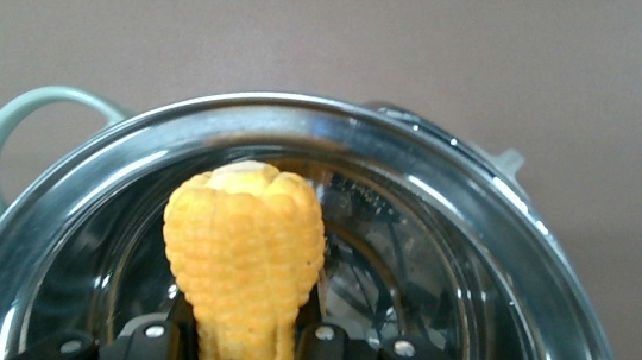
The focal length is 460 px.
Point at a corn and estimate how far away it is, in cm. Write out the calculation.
Pixel: (243, 229)
Endpoints: (180, 288), (310, 288)
Span in pixels = 310 - 180 = 130 px
Real span ≈ 3.7 cm
Depth = focal length * real span / span in pixels = 460 * 3.7 / 130 = 13.1 cm
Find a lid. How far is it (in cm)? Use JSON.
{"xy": [441, 253], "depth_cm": 19.7}
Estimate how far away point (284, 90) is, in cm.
29.8
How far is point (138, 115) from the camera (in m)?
0.165
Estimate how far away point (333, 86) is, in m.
0.294
